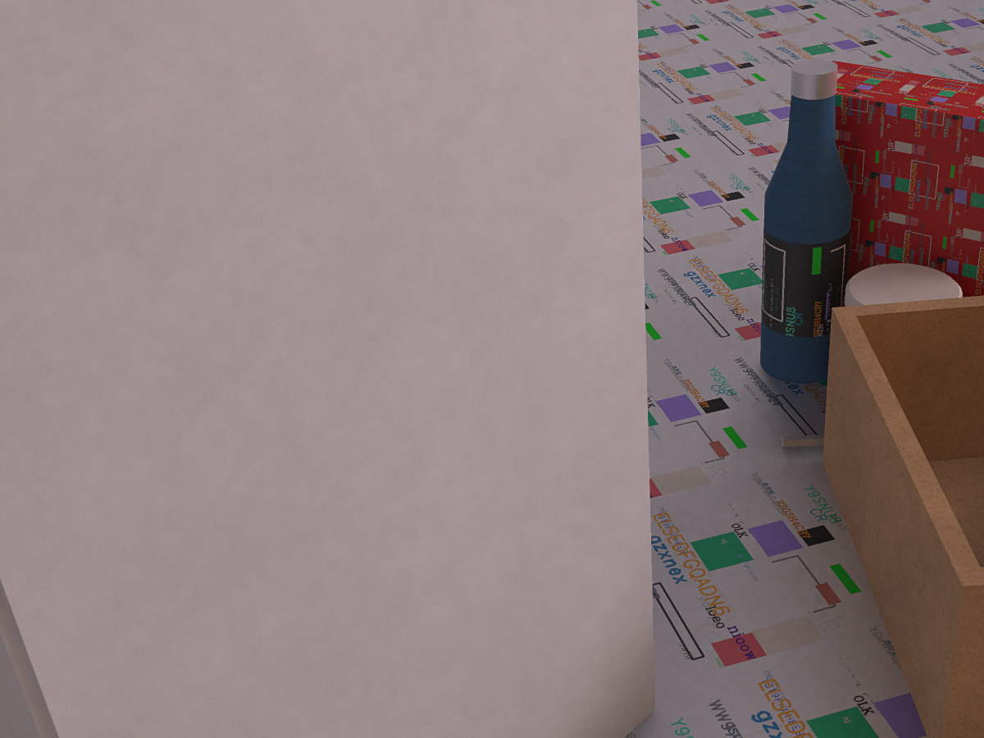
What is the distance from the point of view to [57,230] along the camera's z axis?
14.56 inches

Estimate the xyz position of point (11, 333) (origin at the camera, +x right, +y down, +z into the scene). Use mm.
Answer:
(-134, -10, 370)

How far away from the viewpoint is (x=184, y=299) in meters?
0.409

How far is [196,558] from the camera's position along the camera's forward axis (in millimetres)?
447

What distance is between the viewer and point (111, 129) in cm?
37.2

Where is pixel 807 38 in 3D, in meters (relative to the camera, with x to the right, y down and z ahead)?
(0.380, -0.399, 1.604)

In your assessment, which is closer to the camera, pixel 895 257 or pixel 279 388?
pixel 279 388

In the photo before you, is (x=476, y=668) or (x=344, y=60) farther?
(x=476, y=668)

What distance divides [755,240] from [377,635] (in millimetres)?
735

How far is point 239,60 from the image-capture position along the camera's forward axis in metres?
0.394

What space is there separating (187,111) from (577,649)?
1.171ft

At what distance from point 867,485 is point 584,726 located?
23.0 cm

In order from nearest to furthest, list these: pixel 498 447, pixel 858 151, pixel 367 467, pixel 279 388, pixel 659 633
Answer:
pixel 279 388 < pixel 367 467 < pixel 498 447 < pixel 659 633 < pixel 858 151

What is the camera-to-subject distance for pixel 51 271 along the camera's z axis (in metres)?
0.372

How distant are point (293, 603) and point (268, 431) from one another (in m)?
0.075

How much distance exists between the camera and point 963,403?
0.858 metres

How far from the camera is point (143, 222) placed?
0.389m
